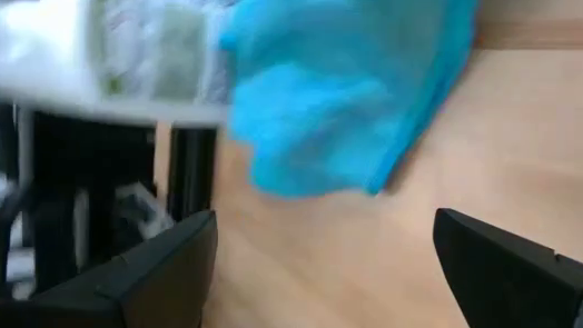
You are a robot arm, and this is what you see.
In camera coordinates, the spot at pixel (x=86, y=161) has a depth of 0.630 meters.
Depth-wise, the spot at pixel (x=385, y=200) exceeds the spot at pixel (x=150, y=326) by 0.130 meters.
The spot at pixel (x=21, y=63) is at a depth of 0.196 meters.
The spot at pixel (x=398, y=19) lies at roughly 0.149 meters from the camera.
